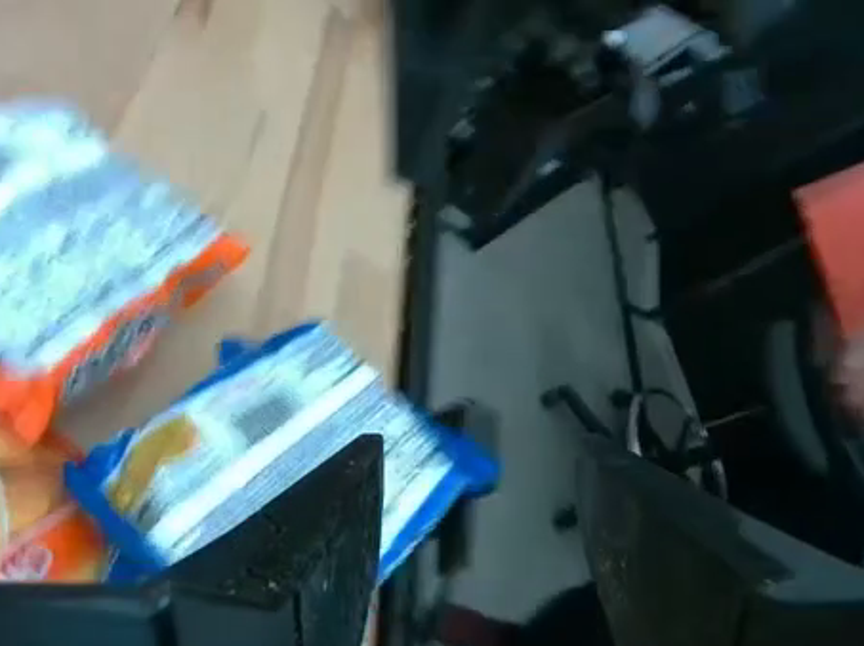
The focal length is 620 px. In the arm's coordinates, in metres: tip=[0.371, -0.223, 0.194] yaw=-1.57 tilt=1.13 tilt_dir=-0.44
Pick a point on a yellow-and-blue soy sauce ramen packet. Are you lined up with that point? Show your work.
Yellow-and-blue soy sauce ramen packet: at (170, 484)
Going straight down, the gripper lands at: (95, 624)
Offset right in the image ≈ -0.005 m (as if seen from straight overhead; perspective puts the point's pixel right of the landing spot)
Offset up in the image ≈ 0.036 m
Image right, in the arm's axes = (cos(yaw), sin(yaw)) = (cos(-1.57), sin(-1.57)) = (0.001, -1.000)
Image up, in the arm's axes = (-sin(yaw), cos(yaw)) = (1.000, 0.001)
Move = offset right × image right + offset up × image up = -0.005 × (0.001, -1.000) + 0.036 × (1.000, 0.001) = (0.036, 0.005) m
Target = tip + move = (0.371, -0.223) + (0.036, 0.005) = (0.407, -0.218) m
Length of the move = √(0.036² + 0.005²) = 0.036 m
Lined up (within 0.02 m)? 0.036 ≥ 0.02, so no
